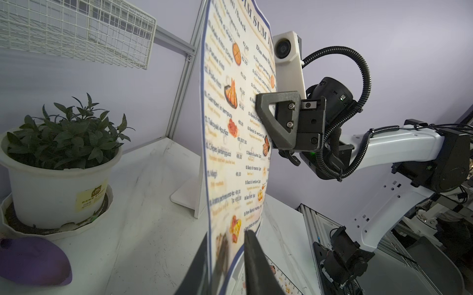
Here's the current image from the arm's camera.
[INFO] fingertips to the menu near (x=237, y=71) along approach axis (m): 0.07
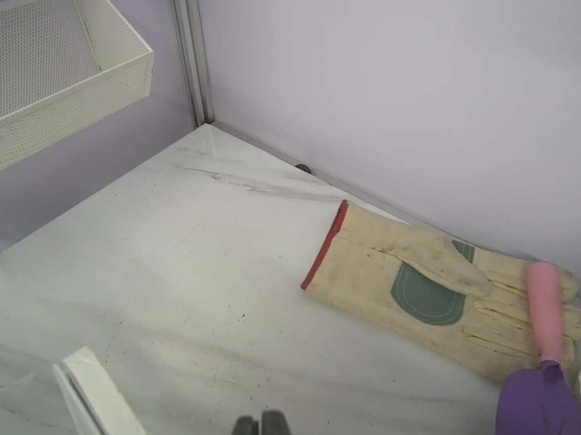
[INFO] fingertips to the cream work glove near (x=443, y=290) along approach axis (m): 0.24
